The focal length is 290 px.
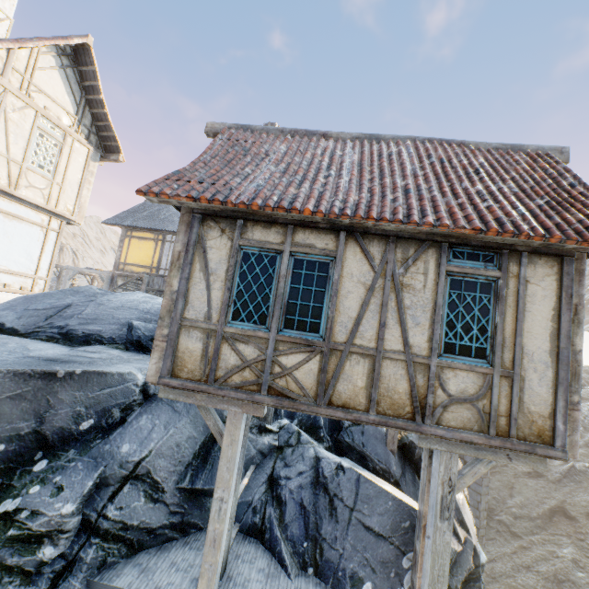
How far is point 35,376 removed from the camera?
180 inches

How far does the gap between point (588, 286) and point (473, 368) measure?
108027mm

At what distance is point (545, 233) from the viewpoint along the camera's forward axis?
163 inches

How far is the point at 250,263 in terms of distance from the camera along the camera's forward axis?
4.86 metres

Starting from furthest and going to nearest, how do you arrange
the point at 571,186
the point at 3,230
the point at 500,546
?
the point at 500,546 → the point at 3,230 → the point at 571,186

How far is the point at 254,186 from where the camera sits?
497 centimetres

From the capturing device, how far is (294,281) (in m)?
4.75

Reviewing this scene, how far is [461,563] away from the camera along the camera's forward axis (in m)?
7.28

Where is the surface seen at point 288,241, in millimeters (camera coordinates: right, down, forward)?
(-98, -863, 4805)

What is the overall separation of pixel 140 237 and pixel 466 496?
1994 centimetres

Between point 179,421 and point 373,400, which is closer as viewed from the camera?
point 373,400

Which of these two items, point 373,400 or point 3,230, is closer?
point 373,400

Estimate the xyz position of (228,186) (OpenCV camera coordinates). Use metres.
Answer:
(-1.10, -1.81, 4.94)

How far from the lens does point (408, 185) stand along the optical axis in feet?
17.1

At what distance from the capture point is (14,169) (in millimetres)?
9109

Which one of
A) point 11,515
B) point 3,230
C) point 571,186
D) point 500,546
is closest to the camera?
point 11,515

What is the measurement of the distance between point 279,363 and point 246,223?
238 centimetres

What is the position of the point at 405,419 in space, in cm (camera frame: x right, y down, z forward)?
(163, 183, 433)

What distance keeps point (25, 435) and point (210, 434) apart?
301 cm

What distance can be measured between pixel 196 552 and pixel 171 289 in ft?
15.7

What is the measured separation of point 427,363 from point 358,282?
1.58 meters

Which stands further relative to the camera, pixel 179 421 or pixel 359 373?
pixel 179 421

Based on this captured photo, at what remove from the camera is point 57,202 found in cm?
1048
